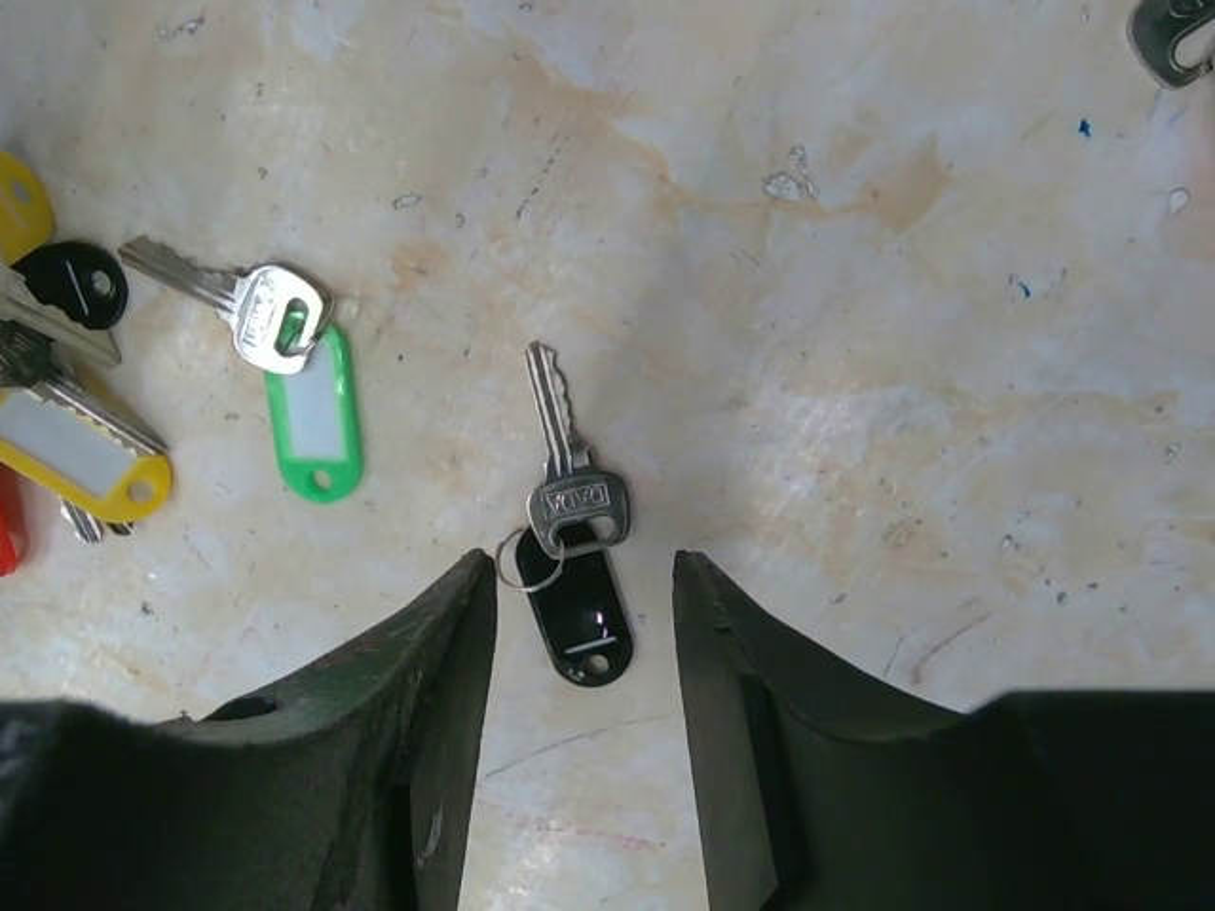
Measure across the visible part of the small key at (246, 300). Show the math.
Real span: about 4.4 cm
Opposite edges: (163, 245), (313, 345)
Span in pixels = sqrt((313 - 163)^2 + (345 - 245)^2) = 180 px
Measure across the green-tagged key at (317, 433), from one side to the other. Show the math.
Real span: about 3.5 cm
Opposite edges: (307, 365), (327, 502)
Span in pixels = sqrt((327 - 307)^2 + (502 - 365)^2) = 138 px
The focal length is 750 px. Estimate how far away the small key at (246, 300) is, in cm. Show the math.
Distance from the camera = focal length * real span / span in pixels = 750 * 4.4 / 180 = 18.3 cm
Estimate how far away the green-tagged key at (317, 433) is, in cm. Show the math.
Distance from the camera = focal length * real span / span in pixels = 750 * 3.5 / 138 = 19.0 cm
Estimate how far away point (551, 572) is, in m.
0.189
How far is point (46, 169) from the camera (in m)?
0.177
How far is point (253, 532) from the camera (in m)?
0.198
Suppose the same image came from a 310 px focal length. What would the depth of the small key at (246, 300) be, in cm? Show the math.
Distance from the camera = focal length * real span / span in pixels = 310 * 4.4 / 180 = 7.6 cm
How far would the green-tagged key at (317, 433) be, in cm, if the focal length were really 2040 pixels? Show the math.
Distance from the camera = focal length * real span / span in pixels = 2040 * 3.5 / 138 = 51.7 cm
